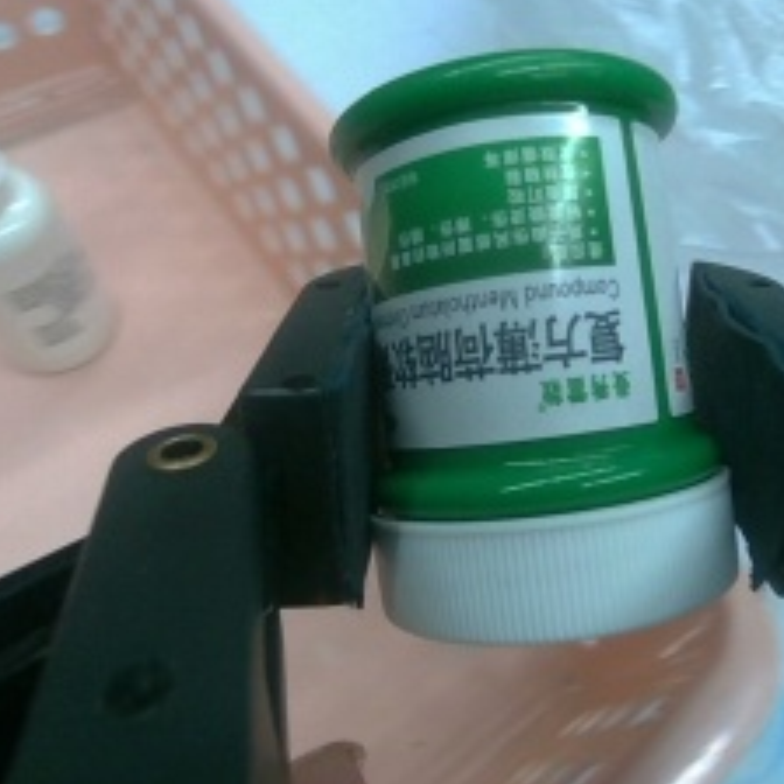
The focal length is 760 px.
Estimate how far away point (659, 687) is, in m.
0.128
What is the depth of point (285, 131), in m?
0.169
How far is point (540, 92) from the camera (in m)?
0.088
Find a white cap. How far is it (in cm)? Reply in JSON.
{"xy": [586, 575], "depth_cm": 8.1}
